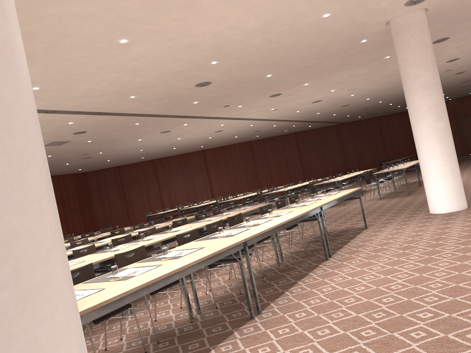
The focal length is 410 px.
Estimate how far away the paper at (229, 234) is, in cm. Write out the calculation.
Endpoints: (213, 233), (247, 229)
Real span: about 42.0 cm
Span in pixels = sqrt((247 - 213)^2 + (233 - 229)^2) = 34 px
Depth = focal length * real span / span in pixels = 410 * 42.0 / 34 = 506.5 cm
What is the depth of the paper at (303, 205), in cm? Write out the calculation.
Endpoints: (287, 206), (315, 202)
Real span: about 49.0 cm
Span in pixels = sqrt((315 - 287)^2 + (206 - 202)^2) = 28 px
Depth = focal length * real span / span in pixels = 410 * 49.0 / 28 = 717.5 cm
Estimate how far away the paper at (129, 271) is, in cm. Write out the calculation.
Endpoints: (107, 277), (158, 265)
Real span: about 47.7 cm
Span in pixels = sqrt((158 - 107)^2 + (277 - 265)^2) = 52 px
Depth = focal length * real span / span in pixels = 410 * 47.7 / 52 = 376.1 cm
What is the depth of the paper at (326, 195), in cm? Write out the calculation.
Endpoints: (315, 196), (340, 192)
Real span: about 51.4 cm
Span in pixels = sqrt((340 - 315)^2 + (196 - 192)^2) = 25 px
Depth = focal length * real span / span in pixels = 410 * 51.4 / 25 = 843.0 cm
